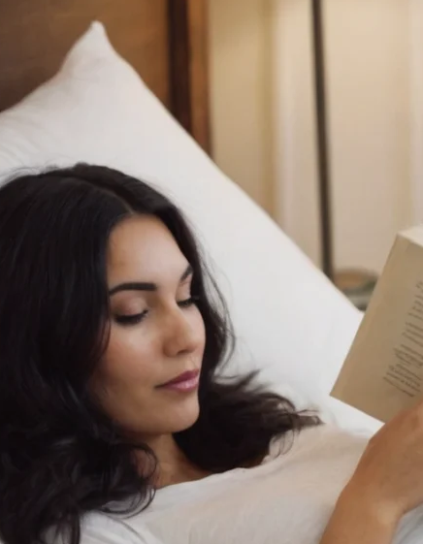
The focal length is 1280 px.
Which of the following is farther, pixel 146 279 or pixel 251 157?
pixel 251 157

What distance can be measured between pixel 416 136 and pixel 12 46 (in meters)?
0.95

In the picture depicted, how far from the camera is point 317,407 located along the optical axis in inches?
59.3

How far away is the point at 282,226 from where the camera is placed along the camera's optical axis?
8.49 feet

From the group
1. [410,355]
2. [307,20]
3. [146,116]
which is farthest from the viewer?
[307,20]

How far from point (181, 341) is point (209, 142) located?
1.21 metres

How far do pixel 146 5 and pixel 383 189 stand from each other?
635 mm

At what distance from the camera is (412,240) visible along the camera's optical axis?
3.64 ft

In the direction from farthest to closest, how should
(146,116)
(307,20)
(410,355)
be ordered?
(307,20), (146,116), (410,355)

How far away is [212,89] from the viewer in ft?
8.40

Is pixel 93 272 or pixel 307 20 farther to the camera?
pixel 307 20

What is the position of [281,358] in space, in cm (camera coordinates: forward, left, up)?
(154, -8, -10)

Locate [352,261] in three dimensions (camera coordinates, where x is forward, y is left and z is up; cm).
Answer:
(257, -28, 2)

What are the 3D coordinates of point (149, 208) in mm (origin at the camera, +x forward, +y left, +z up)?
(1308, 62, 64)

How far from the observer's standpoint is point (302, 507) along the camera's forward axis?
46.5 inches

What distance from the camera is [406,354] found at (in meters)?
1.14

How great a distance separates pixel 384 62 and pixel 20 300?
138 centimetres

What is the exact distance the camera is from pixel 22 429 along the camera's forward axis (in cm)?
120

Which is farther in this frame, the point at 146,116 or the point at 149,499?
the point at 146,116

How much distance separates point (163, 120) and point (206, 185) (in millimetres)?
113

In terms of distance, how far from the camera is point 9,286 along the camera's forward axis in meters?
1.21

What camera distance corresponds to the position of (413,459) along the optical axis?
1113 millimetres

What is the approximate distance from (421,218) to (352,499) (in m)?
1.39
